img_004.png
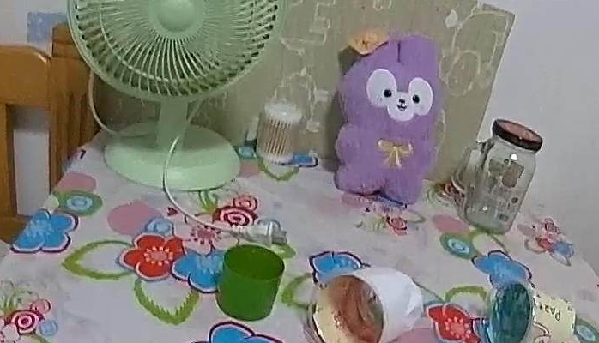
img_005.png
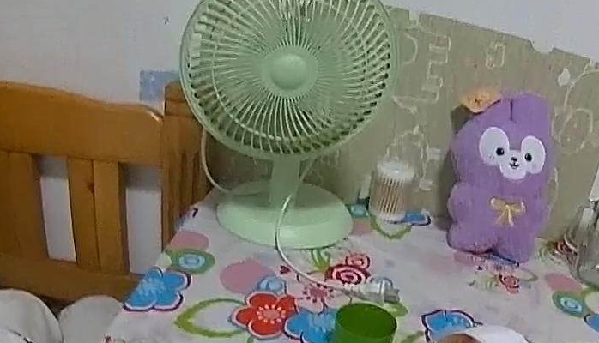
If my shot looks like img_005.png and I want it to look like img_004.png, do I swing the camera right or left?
right
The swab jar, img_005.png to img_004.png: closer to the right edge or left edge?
left edge
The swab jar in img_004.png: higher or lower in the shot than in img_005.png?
higher
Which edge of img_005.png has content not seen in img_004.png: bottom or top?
top
